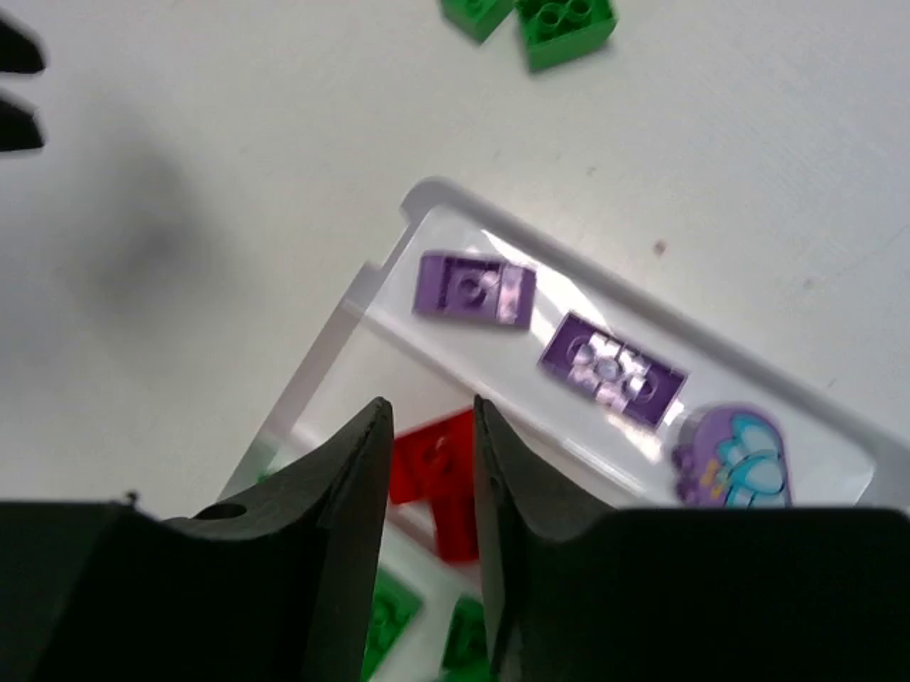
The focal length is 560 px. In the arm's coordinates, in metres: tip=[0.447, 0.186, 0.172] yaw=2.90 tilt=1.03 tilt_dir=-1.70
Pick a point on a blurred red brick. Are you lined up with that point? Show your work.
Blurred red brick: at (441, 462)
Where the gripper would land, going straight down: (496, 419)
Offset right in the image ≈ -0.021 m
Offset up in the image ≈ -0.021 m
Image right, in the arm's axes = (cos(yaw), sin(yaw)) = (cos(2.90), sin(2.90)) = (-0.971, 0.239)
Image up, in the arm's axes = (-sin(yaw), cos(yaw)) = (-0.239, -0.971)
Move = offset right × image right + offset up × image up = -0.021 × (-0.971, 0.239) + (-0.021) × (-0.239, -0.971) = (0.025, 0.015) m
Target = tip + move = (0.447, 0.186) + (0.025, 0.015) = (0.472, 0.201) m
Distance to move = √(0.025² + 0.015²) = 0.029 m
Lined up (within 0.02 m)? 0.029 ≥ 0.02, so no
